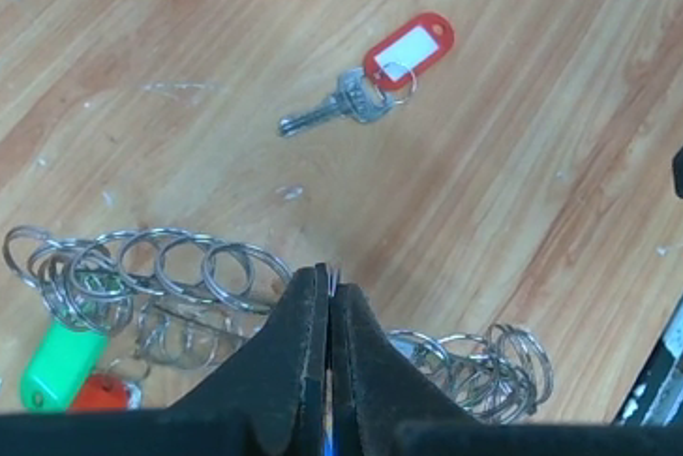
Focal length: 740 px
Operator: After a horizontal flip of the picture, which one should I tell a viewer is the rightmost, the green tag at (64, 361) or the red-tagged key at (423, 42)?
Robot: the green tag
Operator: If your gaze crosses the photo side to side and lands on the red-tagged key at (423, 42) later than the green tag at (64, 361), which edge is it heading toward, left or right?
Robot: right
